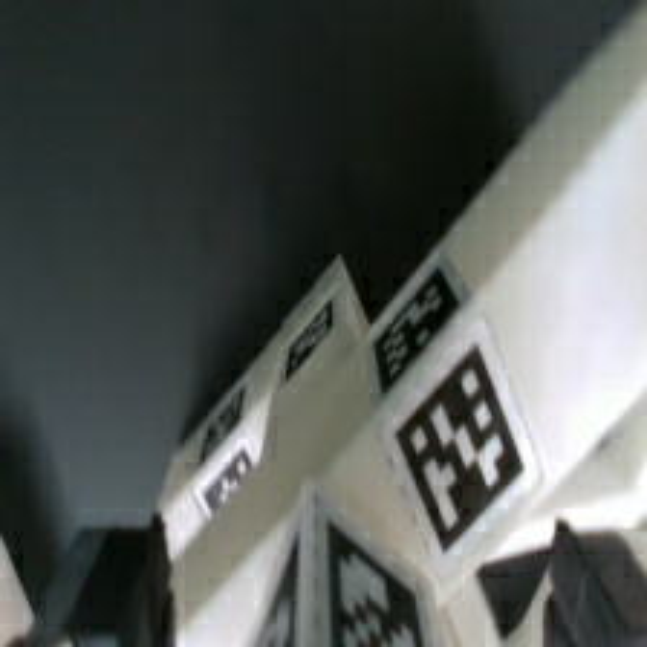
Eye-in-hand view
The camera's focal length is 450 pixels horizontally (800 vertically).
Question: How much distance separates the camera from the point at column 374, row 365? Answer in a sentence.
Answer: The estimated depth of the point at column 374, row 365 from the camera is 111 millimetres.

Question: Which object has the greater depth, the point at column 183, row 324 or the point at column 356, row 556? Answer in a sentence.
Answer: Between the point at column 183, row 324 and the point at column 356, row 556, the greater distance from the camera belongs to the point at column 183, row 324.

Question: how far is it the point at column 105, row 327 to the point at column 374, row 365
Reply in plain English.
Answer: Straight-line distance, the point at column 105, row 327 to the point at column 374, row 365: 138 millimetres.

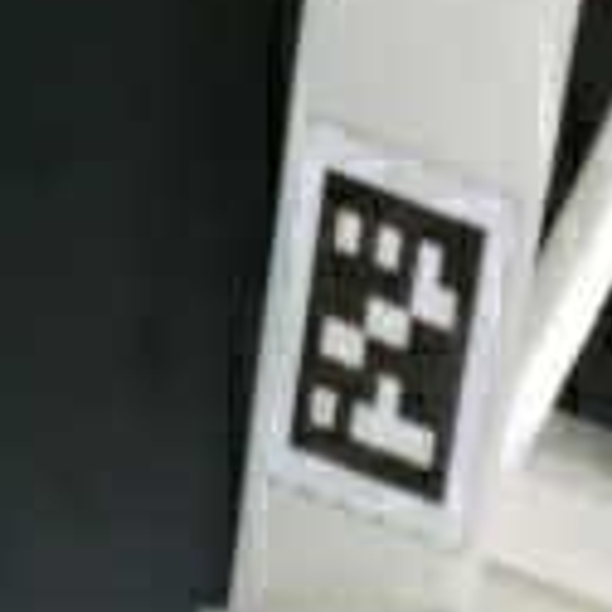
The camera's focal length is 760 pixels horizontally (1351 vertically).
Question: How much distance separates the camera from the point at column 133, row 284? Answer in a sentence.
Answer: The estimated depth of the point at column 133, row 284 from the camera is 196 millimetres.

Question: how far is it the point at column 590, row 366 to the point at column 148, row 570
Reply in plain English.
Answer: Straight-line distance, the point at column 590, row 366 to the point at column 148, row 570: 119 millimetres.

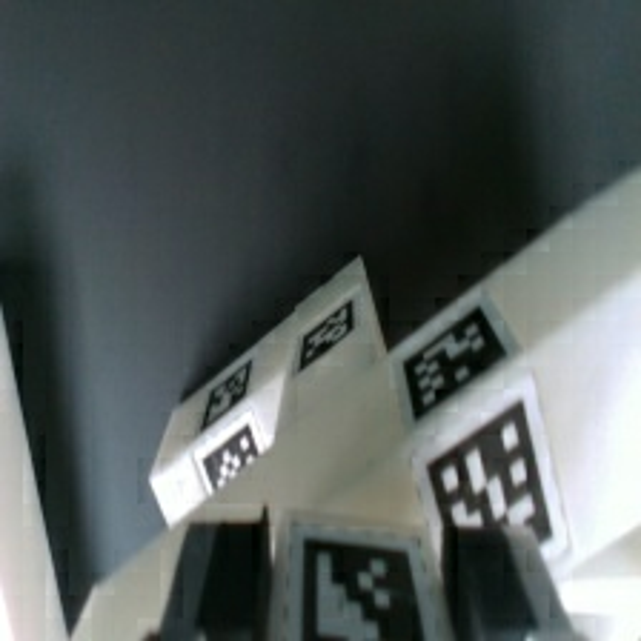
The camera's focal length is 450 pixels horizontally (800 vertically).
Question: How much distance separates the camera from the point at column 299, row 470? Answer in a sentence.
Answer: The estimated depth of the point at column 299, row 470 from the camera is 106 millimetres.

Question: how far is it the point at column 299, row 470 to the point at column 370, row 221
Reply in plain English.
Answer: Straight-line distance, the point at column 299, row 470 to the point at column 370, row 221: 93 millimetres.

